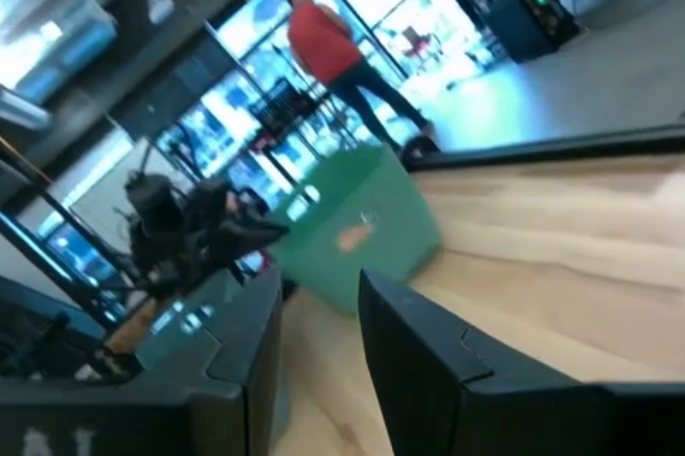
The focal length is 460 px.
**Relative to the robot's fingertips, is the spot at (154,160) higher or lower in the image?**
Higher.

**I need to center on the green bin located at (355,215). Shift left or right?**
Right.

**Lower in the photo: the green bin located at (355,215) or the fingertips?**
The fingertips.

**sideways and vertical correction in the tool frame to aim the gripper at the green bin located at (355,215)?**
Right: 0.063 m; down: 0.119 m.

